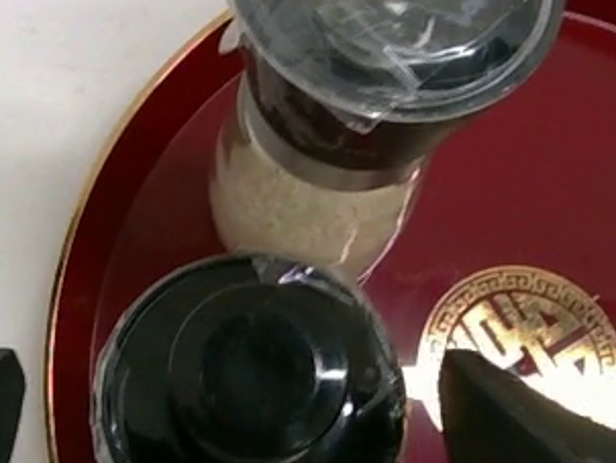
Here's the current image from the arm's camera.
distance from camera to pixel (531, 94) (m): 0.300
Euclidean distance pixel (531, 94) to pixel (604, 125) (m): 0.029
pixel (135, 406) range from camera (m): 0.132
